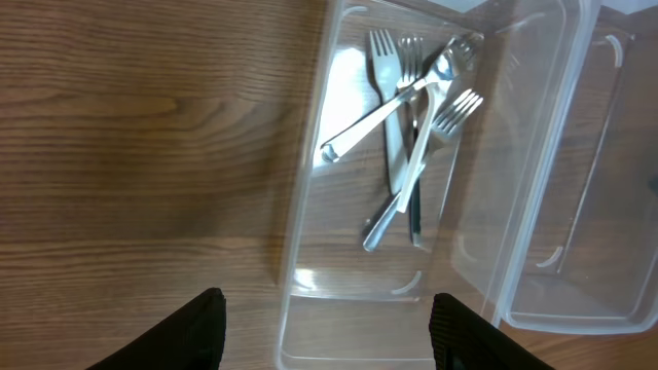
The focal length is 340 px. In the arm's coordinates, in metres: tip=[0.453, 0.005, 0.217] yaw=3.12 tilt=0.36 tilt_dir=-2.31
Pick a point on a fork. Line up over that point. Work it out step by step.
Fork: pixel (387, 68)
Where the gripper would land: (270, 177)
Error right in the picture ~ 0.111 m
Error up in the picture ~ 0.102 m
Picture right, in the arm's axes = (cos(yaw), sin(yaw)) = (cos(3.12), sin(3.12)) = (-1.000, 0.022)
Picture up, in the arm's axes = (-sin(yaw), cos(yaw)) = (-0.022, -1.000)
Move = error right * picture right + error up * picture up = 0.111 * (-1.000, 0.022) + 0.102 * (-0.022, -1.000) = (-0.113, -0.100) m
Target = tip + move = (0.453, 0.005) + (-0.113, -0.100) = (0.340, -0.095) m
Length of the move = sqrt((-0.113)**2 + (-0.100)**2) = 0.151 m
Already lined up (within 0.02 m)? 0.151 >= 0.02, so no
